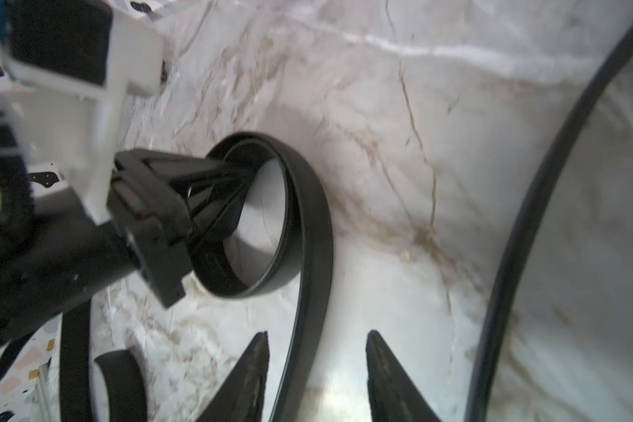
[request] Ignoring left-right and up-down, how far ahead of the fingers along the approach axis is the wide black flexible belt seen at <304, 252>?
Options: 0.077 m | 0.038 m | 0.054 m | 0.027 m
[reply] 0.054 m
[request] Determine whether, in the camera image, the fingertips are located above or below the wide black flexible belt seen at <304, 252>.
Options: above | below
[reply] below
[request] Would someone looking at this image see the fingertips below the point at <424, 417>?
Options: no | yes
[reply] no
